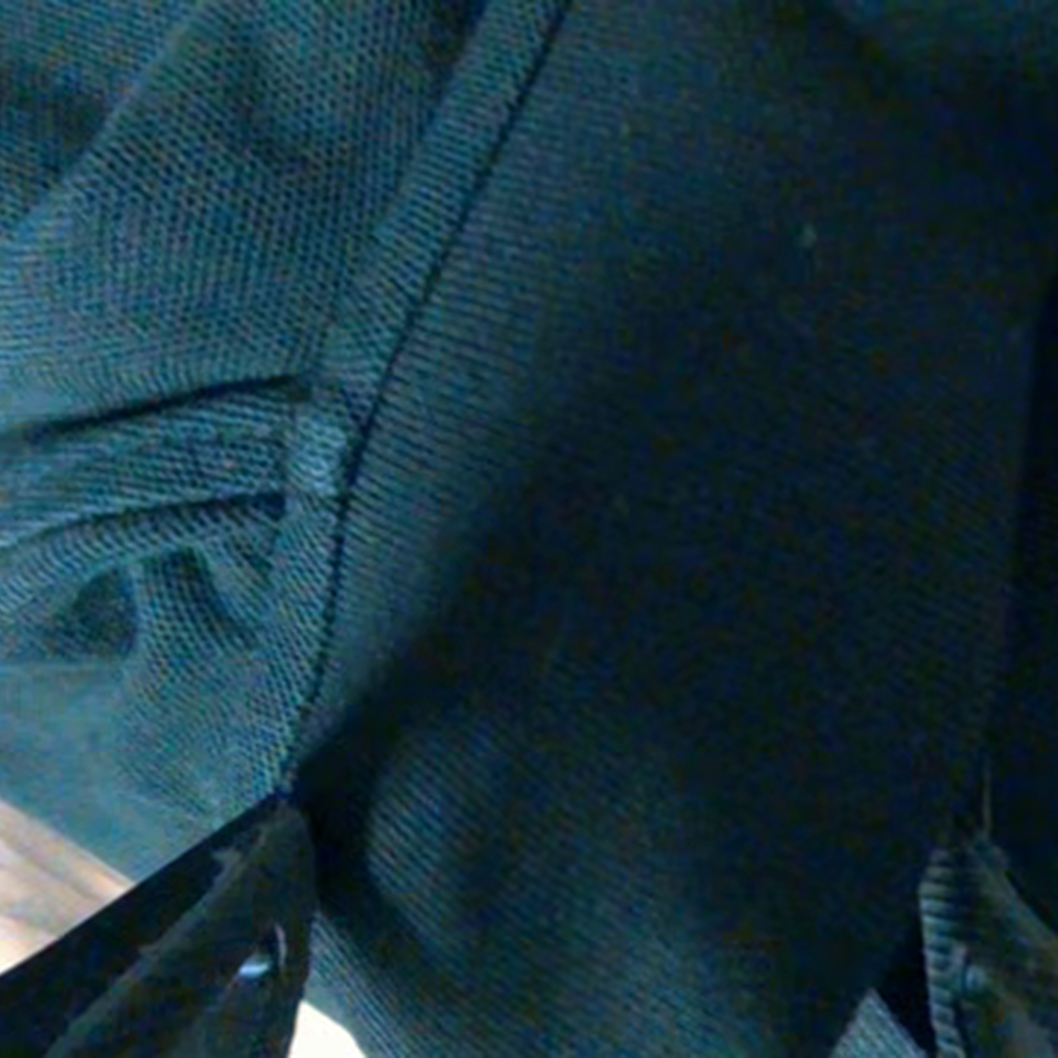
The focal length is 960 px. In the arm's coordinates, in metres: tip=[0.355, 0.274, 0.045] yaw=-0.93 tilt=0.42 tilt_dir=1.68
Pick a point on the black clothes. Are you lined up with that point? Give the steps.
Black clothes: at (659, 442)
Where the gripper would land: (617, 873)
Error right in the picture ≈ 0.002 m
Error up in the picture ≈ 0.043 m
Picture right, in the arm's axes = (cos(yaw), sin(yaw)) = (cos(-0.93), sin(-0.93)) = (0.598, -0.802)
Picture up, in the arm's axes = (-sin(yaw), cos(yaw)) = (0.802, 0.598)
Move = error right · picture right + error up · picture up = 0.002 · (0.598, -0.802) + 0.043 · (0.802, 0.598) = (0.036, 0.024) m
Target = tip + move = (0.355, 0.274) + (0.036, 0.024) = (0.391, 0.298) m
Distance to move = √(0.036² + 0.024²) = 0.043 m
Lined up (within 0.02 m)? 0.043 ≥ 0.02, so no
